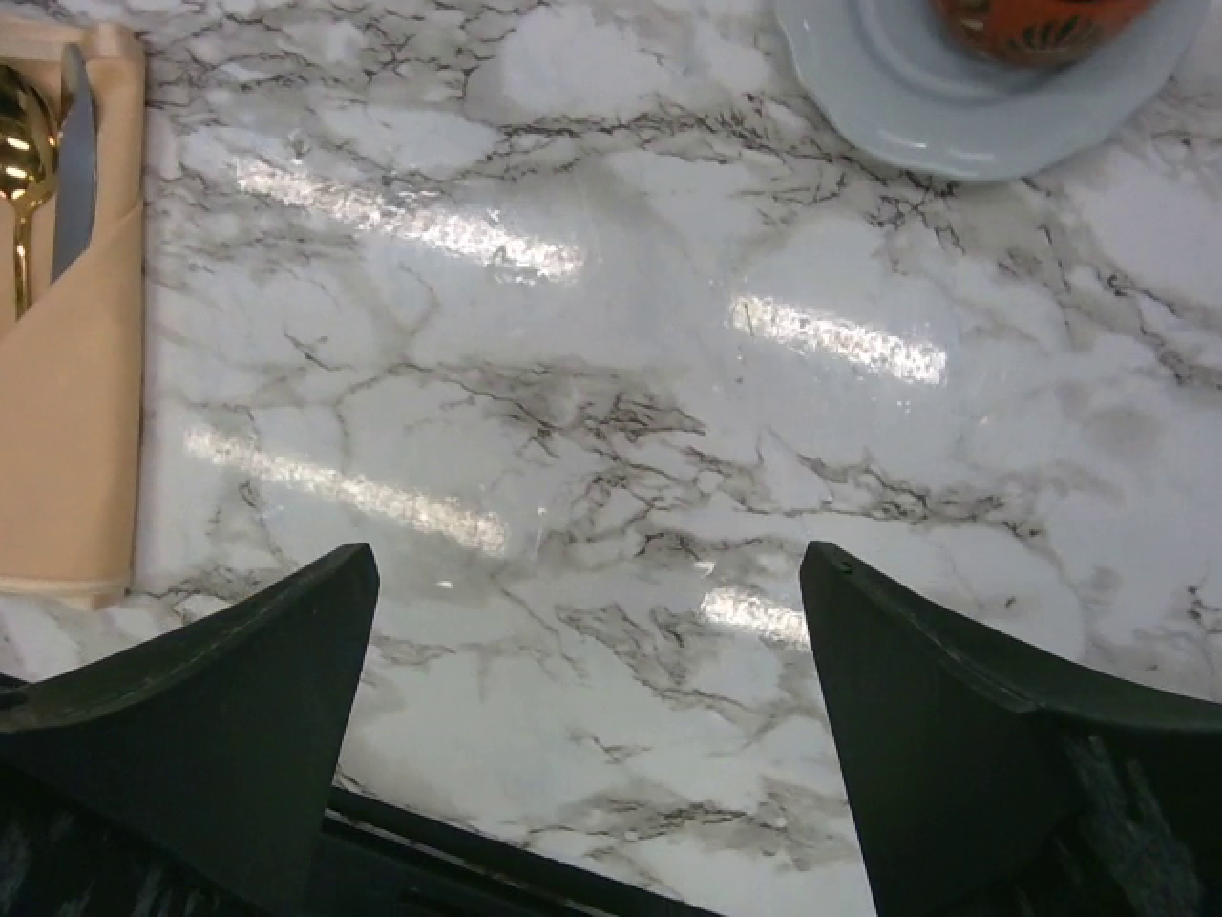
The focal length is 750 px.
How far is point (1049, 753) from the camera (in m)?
0.064
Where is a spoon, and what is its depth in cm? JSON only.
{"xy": [31, 176], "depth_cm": 31.0}
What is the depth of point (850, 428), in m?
0.303
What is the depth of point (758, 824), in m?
0.327
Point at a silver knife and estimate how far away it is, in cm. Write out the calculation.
Location: (79, 134)
Opposite edges: (72, 259), (82, 57)
Apparent size = √((82 − 72)² + (259 − 57)²) = 202 px
True size ≈ 8.0 cm
Depth = focal length × true size / apparent size = 750 × 8.0 / 202 = 29.7 cm
